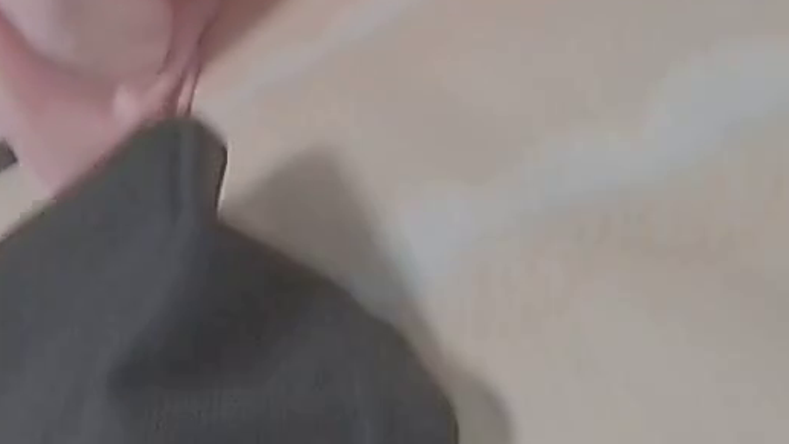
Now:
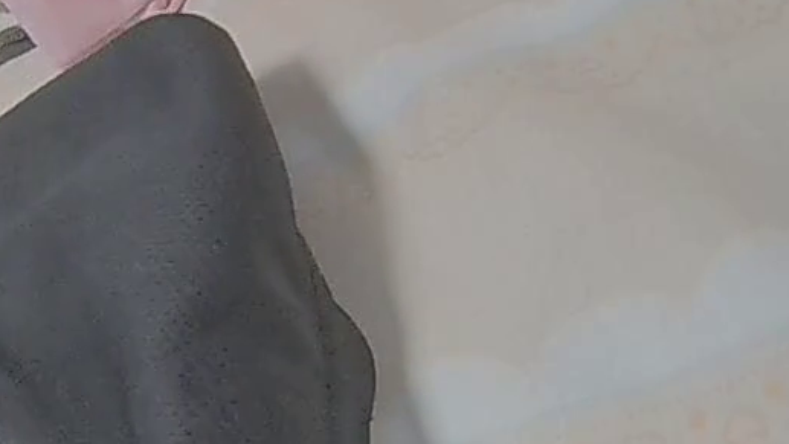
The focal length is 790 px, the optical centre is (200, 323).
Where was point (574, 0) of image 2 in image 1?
[666, 128]
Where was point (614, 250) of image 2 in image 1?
out of view
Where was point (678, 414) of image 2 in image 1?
out of view
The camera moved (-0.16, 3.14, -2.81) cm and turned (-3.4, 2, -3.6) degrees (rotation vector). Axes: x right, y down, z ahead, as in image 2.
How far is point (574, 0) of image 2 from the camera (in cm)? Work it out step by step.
In image 1: (666, 128)
Lens distortion: too large to triangulate
Depth ≈ 14.5 cm
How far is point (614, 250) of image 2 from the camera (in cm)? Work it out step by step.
In image 1: out of view, so can't triangulate
Depth ≈ 12.0 cm
